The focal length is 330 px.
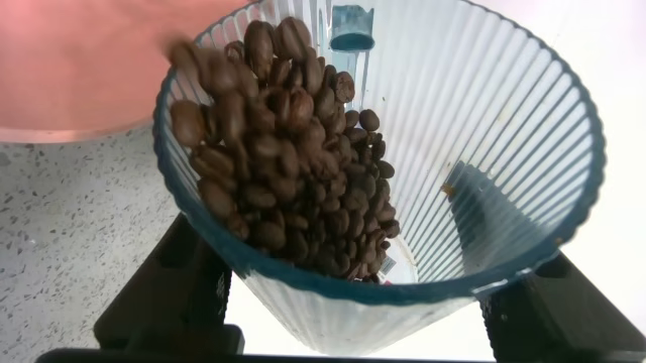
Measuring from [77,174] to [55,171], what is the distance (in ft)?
0.044

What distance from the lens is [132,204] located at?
223 millimetres

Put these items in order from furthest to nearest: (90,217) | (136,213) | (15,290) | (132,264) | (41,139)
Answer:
(132,264) → (136,213) → (90,217) → (15,290) → (41,139)

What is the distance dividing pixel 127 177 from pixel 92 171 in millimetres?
29

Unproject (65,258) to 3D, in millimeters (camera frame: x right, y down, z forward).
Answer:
(-147, 42, 186)

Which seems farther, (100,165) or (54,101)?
(100,165)

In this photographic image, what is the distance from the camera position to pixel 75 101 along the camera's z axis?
0.273 feet

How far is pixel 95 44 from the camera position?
102 mm

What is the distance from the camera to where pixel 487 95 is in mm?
115

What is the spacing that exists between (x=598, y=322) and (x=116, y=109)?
0.126 metres

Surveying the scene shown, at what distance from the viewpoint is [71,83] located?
0.087 m

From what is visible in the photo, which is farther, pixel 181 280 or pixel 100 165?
pixel 100 165

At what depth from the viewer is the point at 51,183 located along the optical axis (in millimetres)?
158

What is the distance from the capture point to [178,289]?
7.3 cm

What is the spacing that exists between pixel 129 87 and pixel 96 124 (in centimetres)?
2.2

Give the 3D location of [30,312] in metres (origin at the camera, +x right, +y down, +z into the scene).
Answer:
(-0.160, 0.070, 0.179)

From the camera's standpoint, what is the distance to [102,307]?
238mm

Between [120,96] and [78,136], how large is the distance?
2.2cm

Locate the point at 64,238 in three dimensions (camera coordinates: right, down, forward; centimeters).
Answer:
(-14.2, 3.0, 18.0)

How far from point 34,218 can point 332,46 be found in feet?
0.533

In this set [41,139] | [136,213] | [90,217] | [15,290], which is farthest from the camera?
[136,213]

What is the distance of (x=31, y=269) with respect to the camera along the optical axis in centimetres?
16.8
